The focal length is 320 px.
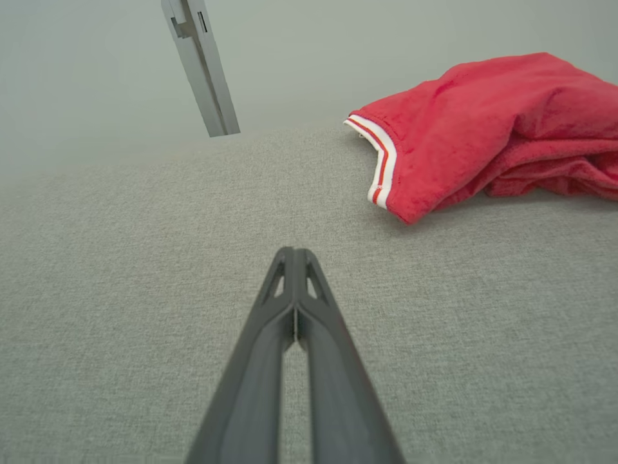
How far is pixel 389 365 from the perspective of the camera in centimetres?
16.1

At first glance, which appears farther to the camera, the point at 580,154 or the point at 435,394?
the point at 580,154

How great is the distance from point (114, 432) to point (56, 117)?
79.9cm

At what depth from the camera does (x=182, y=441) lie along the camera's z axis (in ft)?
0.482

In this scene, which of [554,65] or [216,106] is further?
[216,106]

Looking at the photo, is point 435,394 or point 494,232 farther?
point 494,232

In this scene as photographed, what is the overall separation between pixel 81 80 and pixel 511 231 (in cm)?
81.6

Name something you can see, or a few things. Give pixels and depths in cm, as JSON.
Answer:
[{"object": "garment", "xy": [516, 128], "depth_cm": 20.1}]

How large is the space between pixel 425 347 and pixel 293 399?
71 millimetres

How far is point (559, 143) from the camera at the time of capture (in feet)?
0.668

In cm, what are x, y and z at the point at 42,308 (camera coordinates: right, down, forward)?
(-19.5, 5.6, 21.4)

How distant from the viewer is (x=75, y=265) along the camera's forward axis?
0.241 m

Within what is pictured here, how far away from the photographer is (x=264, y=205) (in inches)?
10.43

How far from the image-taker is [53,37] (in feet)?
1.896

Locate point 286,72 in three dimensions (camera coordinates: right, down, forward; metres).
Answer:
(-0.046, -0.333, 0.657)

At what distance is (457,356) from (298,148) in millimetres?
250

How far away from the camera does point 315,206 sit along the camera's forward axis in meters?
0.255

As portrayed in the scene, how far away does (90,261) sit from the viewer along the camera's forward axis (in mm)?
242
